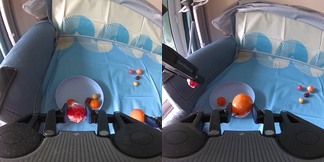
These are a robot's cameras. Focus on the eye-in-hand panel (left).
Q: Find the distance between the point at <93, 21> and the camera.
[1] 101.5 cm [2] 56.8 cm [3] 31.8 cm [4] 17.8 cm
A: [2] 56.8 cm
Q: 91 cm — is the dark red date @ <87, 100> closer than that to the camera?
[1] Yes [2] No
A: [1] Yes
Q: How do the blue sofa armrest @ <30, 62> and the white bowl @ <77, 86> compare, which is closer to the camera?
[1] the blue sofa armrest [2] the white bowl
A: [1] the blue sofa armrest
Q: Work out how far the point at <128, 72> is from the camera's viewpoint.
[1] 33.5 cm [2] 51.4 cm [3] 79.1 cm [4] 21.8 cm
A: [2] 51.4 cm
Q: I'm wondering how far the white bowl @ <77, 86> is from the blue sofa armrest @ <30, 62>.
[1] 11.2 cm [2] 2.7 cm [3] 23.1 cm [4] 5.5 cm
A: [3] 23.1 cm
Q: At what distance from the camera does the pale round fruit @ <95, 96> appear?
[1] 76.2 cm [2] 38.2 cm
A: [2] 38.2 cm
Q: How far from the camera would you say the point at <79, 118> is?
[1] 28.9 cm [2] 6.0 cm [3] 63.3 cm [4] 13.2 cm
A: [4] 13.2 cm
Q: How much greater is the camera distance to the point at <90, 33> than to the point at <9, 113>?
[1] 44.2 cm [2] 84.5 cm
A: [1] 44.2 cm
